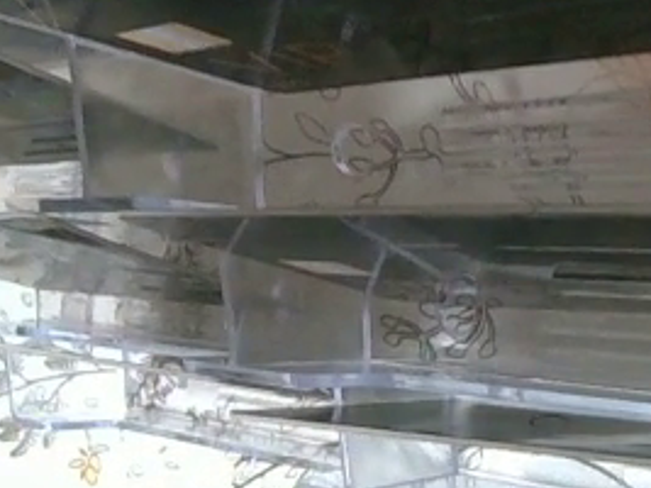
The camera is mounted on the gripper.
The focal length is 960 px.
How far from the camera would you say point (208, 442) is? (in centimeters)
About 22.4 centimeters.

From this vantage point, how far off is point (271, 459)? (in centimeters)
About 21.0 centimeters.

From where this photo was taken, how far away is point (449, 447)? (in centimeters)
About 17.5 centimeters.

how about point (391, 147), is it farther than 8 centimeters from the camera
Yes.

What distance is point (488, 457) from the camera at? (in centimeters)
About 17.2 centimeters.

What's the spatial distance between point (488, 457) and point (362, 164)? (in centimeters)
About 5.9 centimeters.

